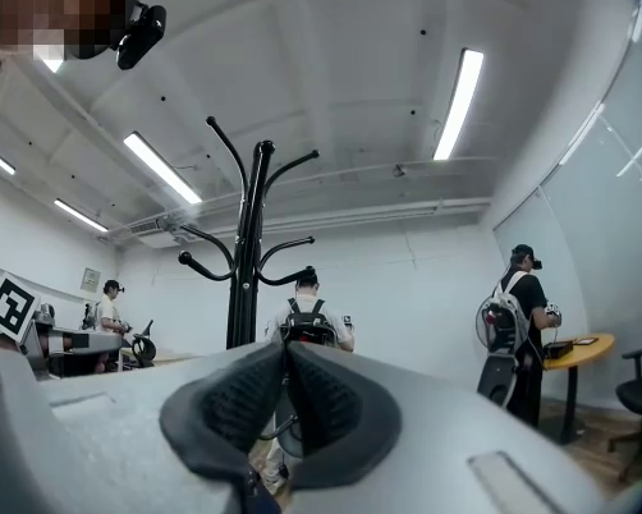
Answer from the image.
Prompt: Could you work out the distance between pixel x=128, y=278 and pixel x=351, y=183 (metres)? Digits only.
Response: 5.80

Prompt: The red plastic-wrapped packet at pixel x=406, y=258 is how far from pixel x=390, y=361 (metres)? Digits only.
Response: Not in view.

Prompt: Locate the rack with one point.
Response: x=250, y=255

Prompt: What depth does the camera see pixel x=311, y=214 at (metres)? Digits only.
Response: 2.82

